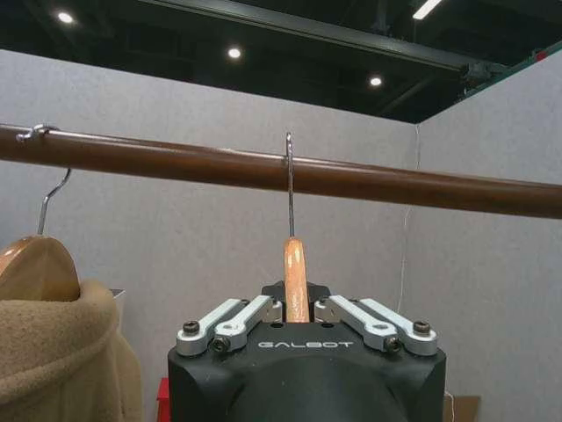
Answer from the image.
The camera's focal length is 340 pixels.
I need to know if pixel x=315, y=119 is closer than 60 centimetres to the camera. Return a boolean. false
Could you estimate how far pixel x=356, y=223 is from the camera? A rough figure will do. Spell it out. one hundred one centimetres
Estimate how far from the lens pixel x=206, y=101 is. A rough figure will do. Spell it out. ninety-four centimetres
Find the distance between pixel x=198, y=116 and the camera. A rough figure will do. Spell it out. ninety-three centimetres
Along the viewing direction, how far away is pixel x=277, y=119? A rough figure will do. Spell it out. ninety-seven centimetres
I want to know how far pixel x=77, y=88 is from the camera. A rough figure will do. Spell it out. eighty-eight centimetres
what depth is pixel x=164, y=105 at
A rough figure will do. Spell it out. ninety-two centimetres
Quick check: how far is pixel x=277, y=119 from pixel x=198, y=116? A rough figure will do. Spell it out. twenty-two centimetres
